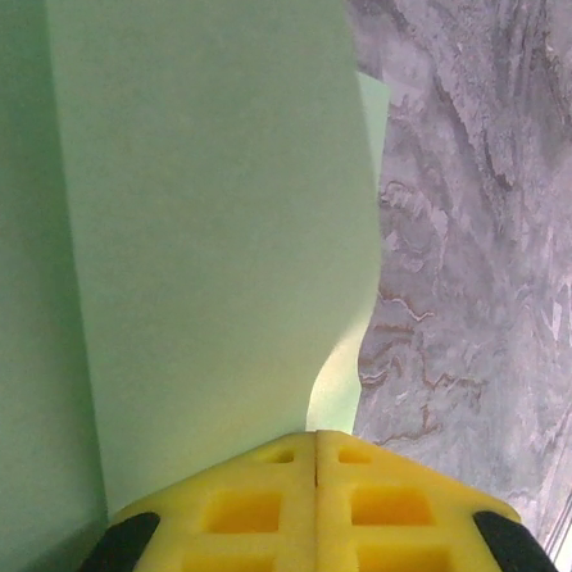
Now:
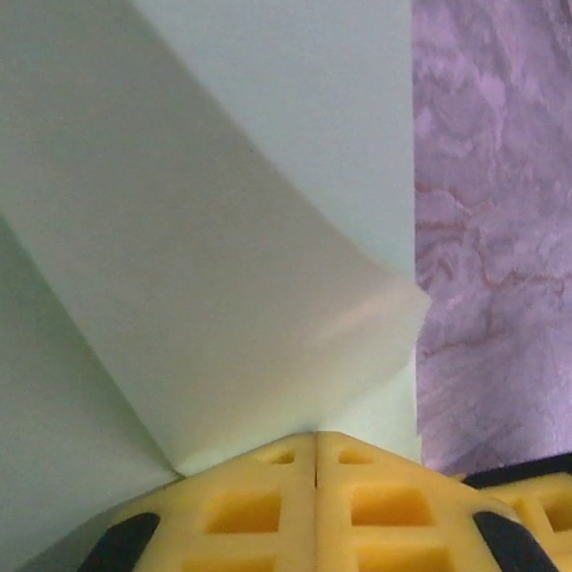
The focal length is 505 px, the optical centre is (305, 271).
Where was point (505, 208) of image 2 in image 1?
[443, 318]
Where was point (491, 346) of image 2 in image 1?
[425, 442]
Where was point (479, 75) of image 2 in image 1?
[430, 208]
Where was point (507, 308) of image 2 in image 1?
[439, 407]
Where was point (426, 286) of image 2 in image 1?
[382, 381]
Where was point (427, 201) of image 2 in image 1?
[389, 307]
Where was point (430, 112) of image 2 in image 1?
[396, 234]
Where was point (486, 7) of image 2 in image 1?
[439, 157]
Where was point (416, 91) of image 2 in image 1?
[388, 217]
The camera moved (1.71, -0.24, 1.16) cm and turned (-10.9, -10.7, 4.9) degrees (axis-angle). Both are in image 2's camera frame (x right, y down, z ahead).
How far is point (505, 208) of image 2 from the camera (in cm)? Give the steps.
Match in image 1: (443, 318)
Lens distortion: small
Without the rotation = (443, 318) rotated by (10.9, 10.7, -4.9) degrees = (551, 204)
Disparity in x = 551 − 505 = 46 px
Pixels from centre = 551 − 305 = 246 px
Depth = (focal length × move right − pixels from centre × move ahead) ÷ disparity = (505 × 1.71 − 246 × 1.16) ÷ 46 = (863.55 − 285.36) ÷ 46 = 578.19 ÷ 46 = 12.6 cm
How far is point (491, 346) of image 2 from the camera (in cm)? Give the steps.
Match in image 1: (425, 442)
Lens distortion: small
Without the rotation = (425, 442) rotated by (10.9, 10.7, -4.9) degrees = (534, 333)
Disparity in x = 534 − 491 = 43 px
Pixels from centre = 534 − 305 = 229 px
Depth = (focal length × move right − pixels from centre × move ahead) ÷ disparity = (505 × 1.71 − 229 × 1.16) ÷ 43 = (863.55 − 265.64) ÷ 43 = 597.91 ÷ 43 = 13.9 cm
